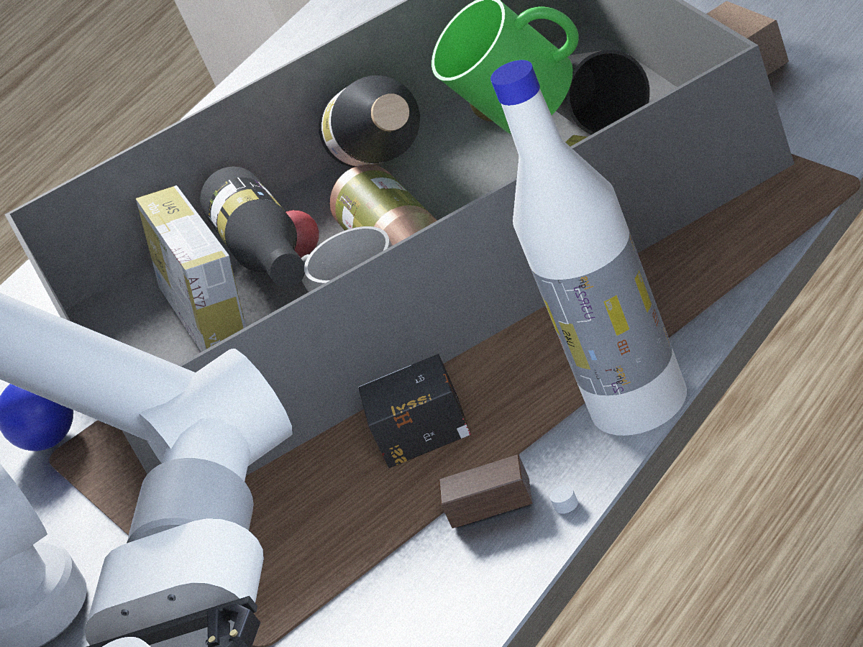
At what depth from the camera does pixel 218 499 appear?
1302 millimetres

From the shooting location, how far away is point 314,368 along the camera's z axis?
1.641m

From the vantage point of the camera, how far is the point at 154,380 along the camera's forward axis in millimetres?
1383

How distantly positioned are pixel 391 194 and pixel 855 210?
40.1cm

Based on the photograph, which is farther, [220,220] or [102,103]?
[102,103]

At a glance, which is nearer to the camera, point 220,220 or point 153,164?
point 220,220

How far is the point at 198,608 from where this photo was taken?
4.092 feet

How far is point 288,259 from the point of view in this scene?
1.703m

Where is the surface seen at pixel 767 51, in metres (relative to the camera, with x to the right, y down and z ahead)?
(0.306, -0.247, 1.859)

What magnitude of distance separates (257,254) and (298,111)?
0.920 ft

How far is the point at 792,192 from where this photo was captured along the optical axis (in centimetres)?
170.4

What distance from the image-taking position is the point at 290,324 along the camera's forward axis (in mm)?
1615

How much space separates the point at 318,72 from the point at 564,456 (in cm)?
59.1

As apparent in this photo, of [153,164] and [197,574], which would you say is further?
[153,164]

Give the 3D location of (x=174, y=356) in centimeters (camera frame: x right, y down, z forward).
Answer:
(-23.1, 3.0, 183.8)

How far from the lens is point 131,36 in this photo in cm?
490.4

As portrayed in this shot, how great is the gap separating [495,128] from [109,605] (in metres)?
0.834
